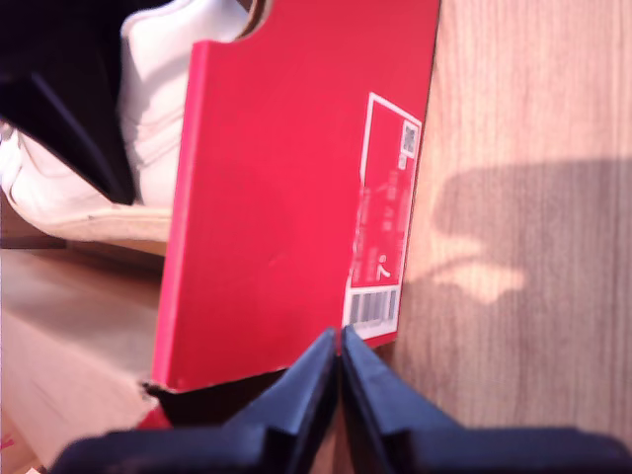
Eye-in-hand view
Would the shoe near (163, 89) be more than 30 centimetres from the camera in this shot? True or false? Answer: False.
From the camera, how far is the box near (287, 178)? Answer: 11.7 centimetres.
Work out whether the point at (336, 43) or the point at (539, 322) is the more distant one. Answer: I think the point at (539, 322).
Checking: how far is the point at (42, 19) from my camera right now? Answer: Maybe 12.2 centimetres.
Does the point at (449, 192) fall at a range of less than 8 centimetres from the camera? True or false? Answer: False.
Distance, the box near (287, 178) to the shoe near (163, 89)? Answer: About 6.8 centimetres, straight-line.
